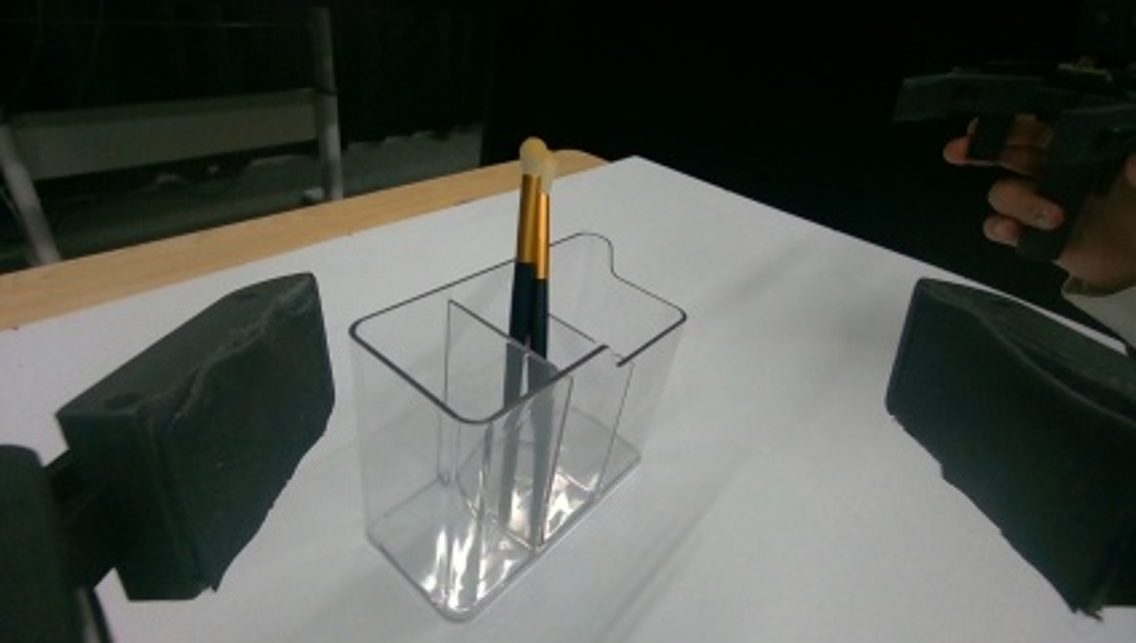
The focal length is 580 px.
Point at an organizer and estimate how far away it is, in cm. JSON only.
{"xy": [405, 443], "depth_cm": 17.8}
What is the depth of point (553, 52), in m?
1.360
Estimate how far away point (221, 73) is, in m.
1.804
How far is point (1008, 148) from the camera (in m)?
0.366
